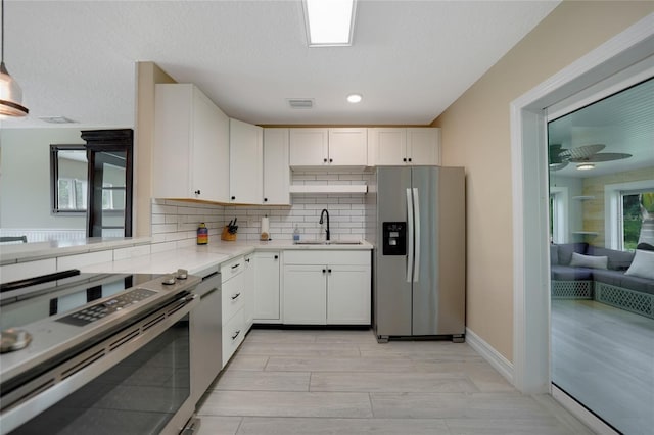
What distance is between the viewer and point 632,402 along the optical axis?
1.39 m

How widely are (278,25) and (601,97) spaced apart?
6.26 ft

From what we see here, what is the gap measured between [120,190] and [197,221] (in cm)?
127

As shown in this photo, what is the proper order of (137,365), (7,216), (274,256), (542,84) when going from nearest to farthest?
(137,365) → (542,84) → (274,256) → (7,216)

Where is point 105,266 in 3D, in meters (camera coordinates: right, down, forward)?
(-1.30, 0.29, 1.57)

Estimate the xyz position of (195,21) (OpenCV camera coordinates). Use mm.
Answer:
(-813, -1211, 1652)

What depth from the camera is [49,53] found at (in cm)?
206

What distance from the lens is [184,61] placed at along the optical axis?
2.06 meters

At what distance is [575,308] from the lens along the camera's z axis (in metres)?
1.69

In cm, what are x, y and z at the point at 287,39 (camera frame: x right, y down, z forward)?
(-27, -121, 181)

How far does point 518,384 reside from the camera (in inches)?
73.4

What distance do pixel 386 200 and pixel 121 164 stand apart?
3137mm

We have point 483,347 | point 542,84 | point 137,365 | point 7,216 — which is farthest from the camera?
point 7,216

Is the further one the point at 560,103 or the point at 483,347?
the point at 483,347

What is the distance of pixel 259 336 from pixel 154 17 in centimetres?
266

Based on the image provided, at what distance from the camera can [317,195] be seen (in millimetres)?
3477

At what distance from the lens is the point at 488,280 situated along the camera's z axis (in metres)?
2.24

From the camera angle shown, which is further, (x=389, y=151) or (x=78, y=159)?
(x=78, y=159)

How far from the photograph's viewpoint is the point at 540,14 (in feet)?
5.23

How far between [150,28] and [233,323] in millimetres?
2178

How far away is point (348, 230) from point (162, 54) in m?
2.52

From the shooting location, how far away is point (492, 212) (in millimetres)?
2201

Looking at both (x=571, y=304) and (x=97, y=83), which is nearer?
(x=571, y=304)
